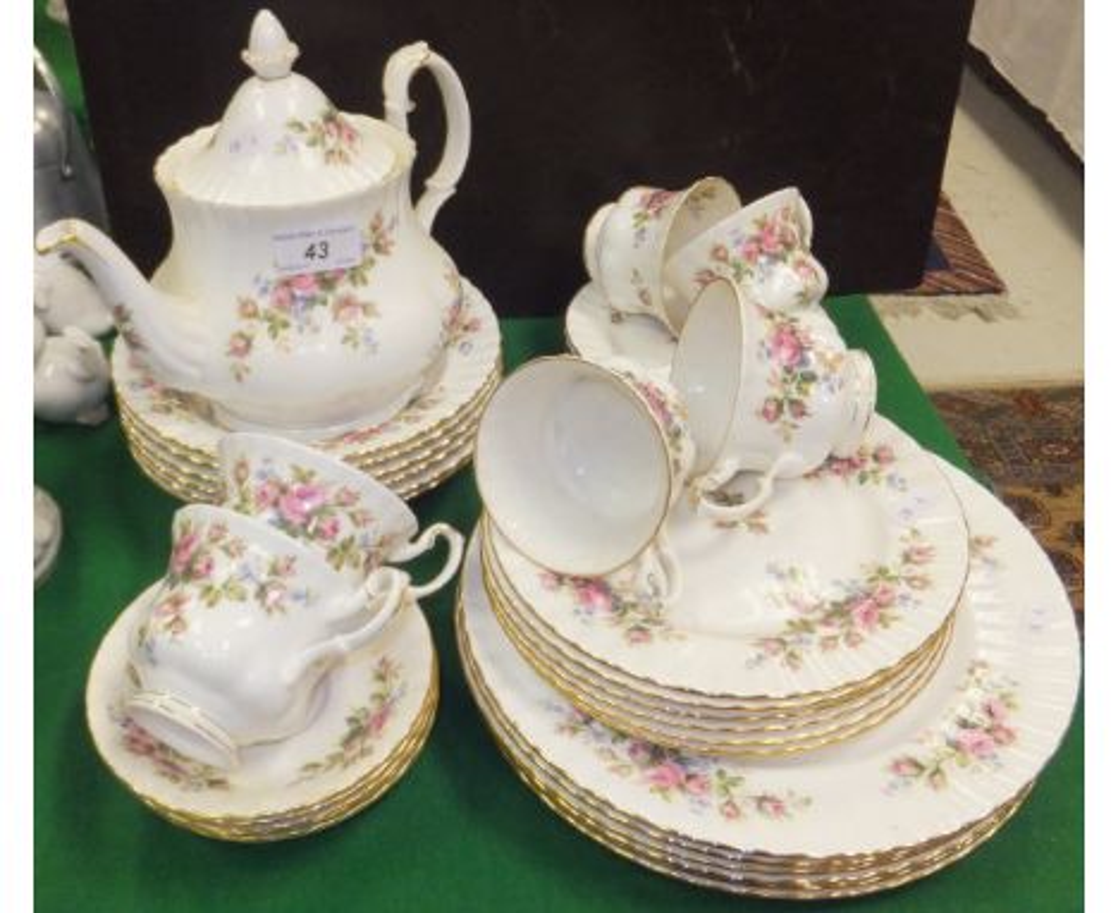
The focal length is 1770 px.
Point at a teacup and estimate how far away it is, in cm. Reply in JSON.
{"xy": [247, 634], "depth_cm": 63.7}
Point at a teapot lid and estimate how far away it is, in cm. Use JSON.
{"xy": [280, 139], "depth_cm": 71.3}
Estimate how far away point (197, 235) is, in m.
0.724
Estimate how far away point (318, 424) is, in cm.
76.5
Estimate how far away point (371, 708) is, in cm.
69.0
